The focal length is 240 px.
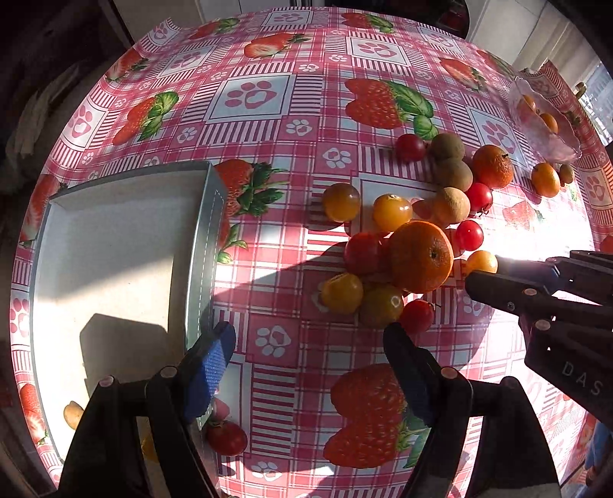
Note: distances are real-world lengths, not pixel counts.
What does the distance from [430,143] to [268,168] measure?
13.2 centimetres

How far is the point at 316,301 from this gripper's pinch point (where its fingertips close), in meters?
0.013

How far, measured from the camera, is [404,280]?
0.386ft

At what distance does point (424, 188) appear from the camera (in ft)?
0.491

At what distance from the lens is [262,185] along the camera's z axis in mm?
153

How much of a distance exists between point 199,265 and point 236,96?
170 mm

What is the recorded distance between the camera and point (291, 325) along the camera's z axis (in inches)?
5.19

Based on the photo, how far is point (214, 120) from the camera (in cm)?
17.0

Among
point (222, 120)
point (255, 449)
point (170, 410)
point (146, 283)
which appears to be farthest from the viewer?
point (222, 120)

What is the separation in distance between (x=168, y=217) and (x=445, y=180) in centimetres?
19.7

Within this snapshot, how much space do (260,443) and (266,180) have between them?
0.574 ft

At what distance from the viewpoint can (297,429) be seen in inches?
4.60

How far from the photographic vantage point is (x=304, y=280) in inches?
5.43

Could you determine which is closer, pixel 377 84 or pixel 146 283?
pixel 146 283

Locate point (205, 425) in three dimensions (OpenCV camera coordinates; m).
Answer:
(-0.061, 0.098, 0.106)

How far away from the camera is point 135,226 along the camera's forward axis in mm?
146

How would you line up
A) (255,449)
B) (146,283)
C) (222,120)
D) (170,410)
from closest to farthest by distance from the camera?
(170,410)
(255,449)
(146,283)
(222,120)

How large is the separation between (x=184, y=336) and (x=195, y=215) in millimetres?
85

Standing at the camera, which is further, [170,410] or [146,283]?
[146,283]

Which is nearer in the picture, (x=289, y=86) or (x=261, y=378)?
(x=261, y=378)

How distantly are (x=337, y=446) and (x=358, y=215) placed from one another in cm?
14.9

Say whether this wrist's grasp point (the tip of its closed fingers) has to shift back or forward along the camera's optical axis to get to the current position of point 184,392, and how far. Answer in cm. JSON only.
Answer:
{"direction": "back", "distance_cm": 6.8}

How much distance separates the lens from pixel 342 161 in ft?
0.510

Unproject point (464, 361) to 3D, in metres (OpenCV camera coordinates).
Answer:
(0.104, 0.067, 0.122)

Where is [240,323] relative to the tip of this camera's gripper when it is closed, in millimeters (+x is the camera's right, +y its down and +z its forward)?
(-40, 2, 3)

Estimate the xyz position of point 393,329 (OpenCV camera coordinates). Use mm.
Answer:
(39, 32, 101)

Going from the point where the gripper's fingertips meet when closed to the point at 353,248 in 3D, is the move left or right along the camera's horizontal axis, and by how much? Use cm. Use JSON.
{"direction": "right", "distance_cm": 2.5}
